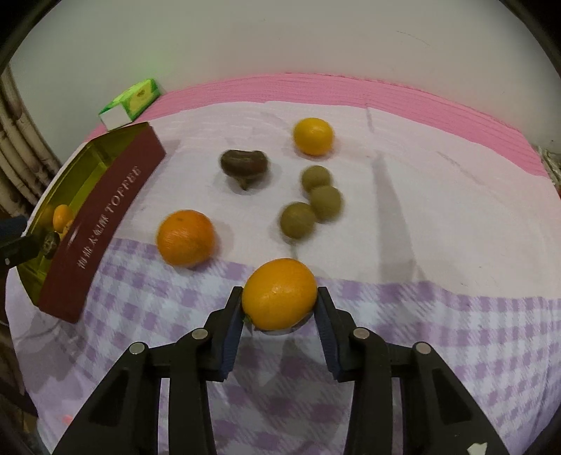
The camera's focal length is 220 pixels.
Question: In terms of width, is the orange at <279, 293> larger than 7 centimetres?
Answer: no

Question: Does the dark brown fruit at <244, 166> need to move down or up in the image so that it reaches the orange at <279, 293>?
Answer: down

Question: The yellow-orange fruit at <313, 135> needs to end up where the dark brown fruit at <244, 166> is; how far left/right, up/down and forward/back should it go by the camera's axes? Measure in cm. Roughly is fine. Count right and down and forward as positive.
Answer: -6, +3, -1

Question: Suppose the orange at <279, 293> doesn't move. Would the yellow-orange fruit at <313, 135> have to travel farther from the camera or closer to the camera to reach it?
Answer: closer

